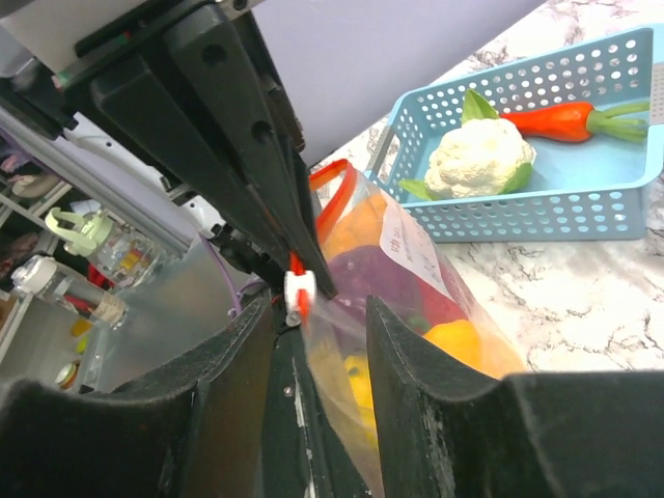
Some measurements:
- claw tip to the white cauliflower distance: 340 millimetres
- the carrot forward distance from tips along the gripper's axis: 306 millimetres
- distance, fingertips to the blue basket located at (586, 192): 282 millimetres
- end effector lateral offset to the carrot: right by 265 millimetres
